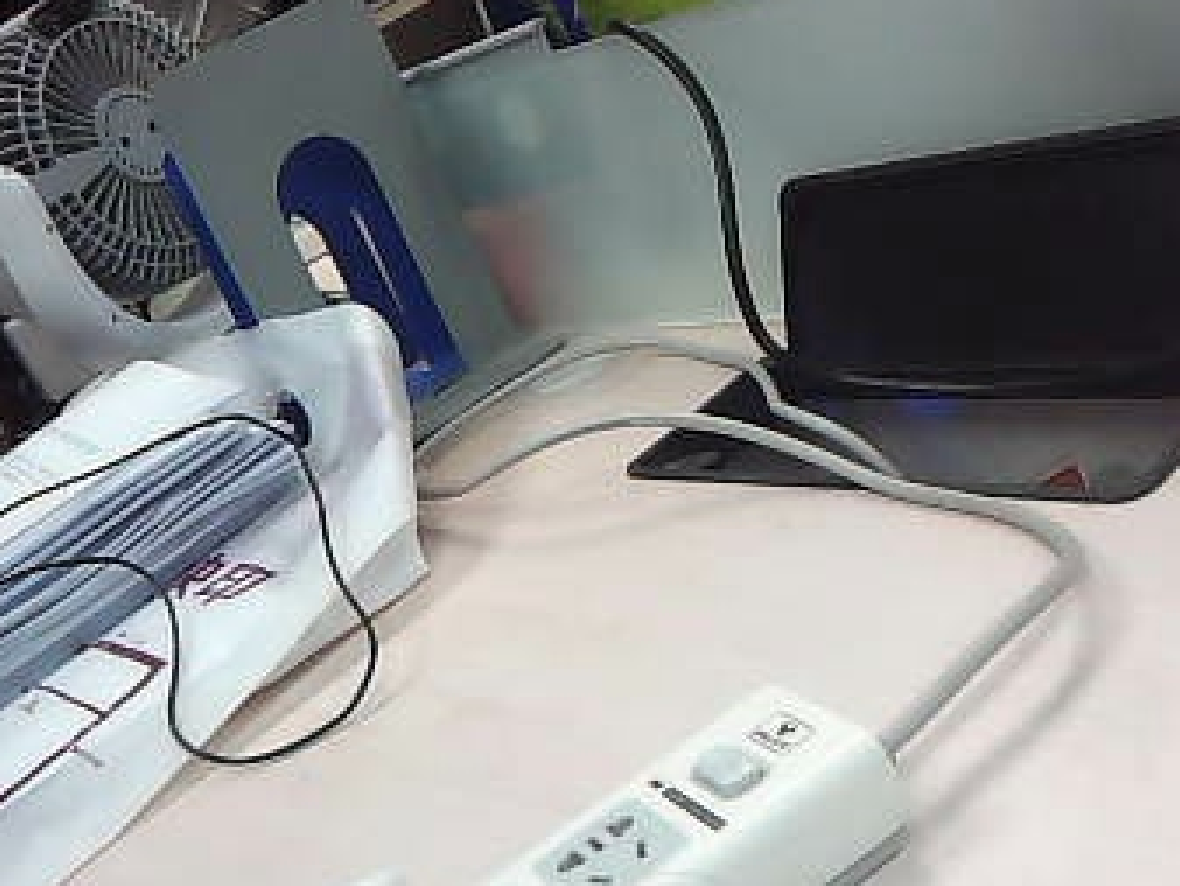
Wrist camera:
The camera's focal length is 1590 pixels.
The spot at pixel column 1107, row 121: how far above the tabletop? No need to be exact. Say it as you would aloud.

three inches

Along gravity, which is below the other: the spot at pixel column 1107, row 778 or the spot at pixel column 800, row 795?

the spot at pixel column 1107, row 778

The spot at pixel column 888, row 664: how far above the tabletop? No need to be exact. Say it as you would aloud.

zero inches

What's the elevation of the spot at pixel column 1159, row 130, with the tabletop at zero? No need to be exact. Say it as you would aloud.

three inches

